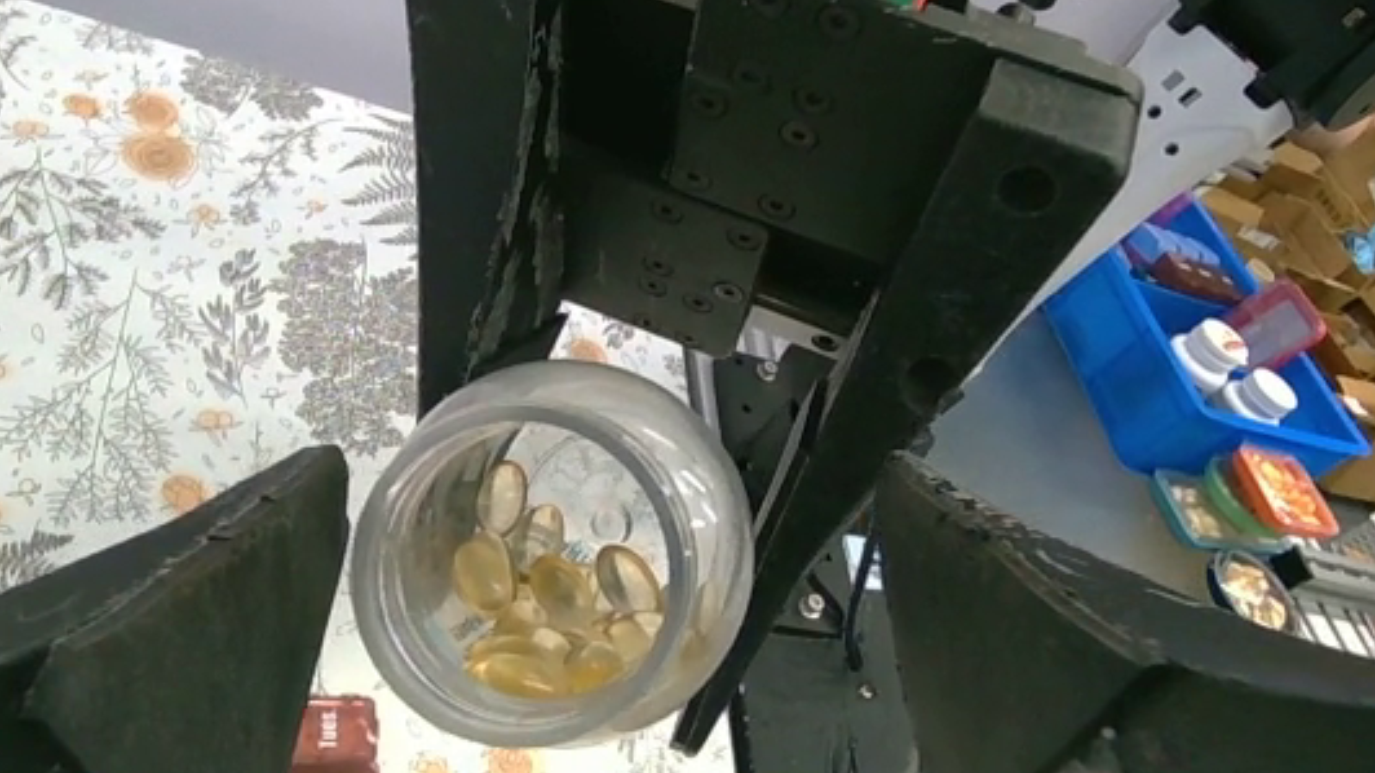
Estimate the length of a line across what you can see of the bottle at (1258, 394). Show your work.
Real size ≈ 5.4 cm
Opposite edges: (1230, 381), (1291, 411)
Size in pixels = √((1291 − 1230)² + (411 − 381)²) = 68 px
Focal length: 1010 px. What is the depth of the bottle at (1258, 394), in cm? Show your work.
Depth = focal length × real size ÷ size in pixels = 1010 × 5.4 ÷ 68 = 80.2 cm
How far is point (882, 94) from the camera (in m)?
0.14
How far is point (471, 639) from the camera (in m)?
0.14
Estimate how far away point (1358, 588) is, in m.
0.79
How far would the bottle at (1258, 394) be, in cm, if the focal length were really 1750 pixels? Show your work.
Depth = focal length × real size ÷ size in pixels = 1750 × 5.4 ÷ 68 = 139.0 cm
